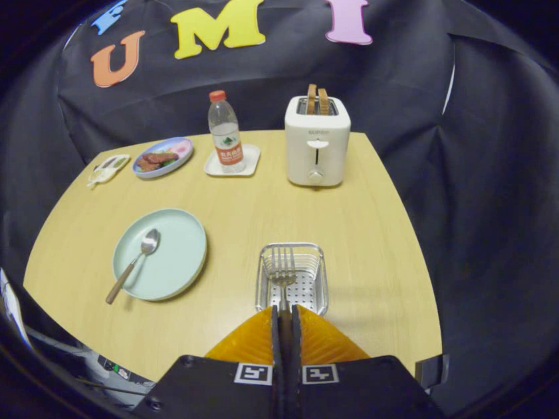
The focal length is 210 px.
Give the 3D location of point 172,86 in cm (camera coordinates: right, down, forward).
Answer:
(-44.1, -57.1, 64.1)

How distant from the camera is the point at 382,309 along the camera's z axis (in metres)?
0.26

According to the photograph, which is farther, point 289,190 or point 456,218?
point 456,218

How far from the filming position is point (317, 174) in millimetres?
414

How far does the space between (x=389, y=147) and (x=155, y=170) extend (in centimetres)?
85.8

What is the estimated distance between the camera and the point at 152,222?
403 millimetres

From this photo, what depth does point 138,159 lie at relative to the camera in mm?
582

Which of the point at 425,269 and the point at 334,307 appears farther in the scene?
the point at 425,269

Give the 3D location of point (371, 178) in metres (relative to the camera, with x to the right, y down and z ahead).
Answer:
(0.215, -0.084, 0.469)

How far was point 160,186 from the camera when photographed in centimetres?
51.3

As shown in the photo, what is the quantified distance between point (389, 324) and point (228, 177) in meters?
0.49

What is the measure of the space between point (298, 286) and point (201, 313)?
0.16m

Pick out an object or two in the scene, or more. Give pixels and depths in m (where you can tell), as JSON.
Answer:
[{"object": "fork", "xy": [282, 271]}, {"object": "pale green plate", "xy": [178, 263], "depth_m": 0.338}, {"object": "water bottle", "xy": [225, 131]}, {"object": "white toaster", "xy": [318, 141], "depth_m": 0.361}, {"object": "wire cutlery holder", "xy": [316, 257]}, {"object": "wooden table", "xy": [364, 224], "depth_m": 0.379}]

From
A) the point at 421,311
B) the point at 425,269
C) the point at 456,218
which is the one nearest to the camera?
the point at 421,311

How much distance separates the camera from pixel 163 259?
0.35 m

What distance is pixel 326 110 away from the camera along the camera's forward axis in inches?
15.23

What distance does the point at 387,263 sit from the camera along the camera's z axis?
0.31 metres

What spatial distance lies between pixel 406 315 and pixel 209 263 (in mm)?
335
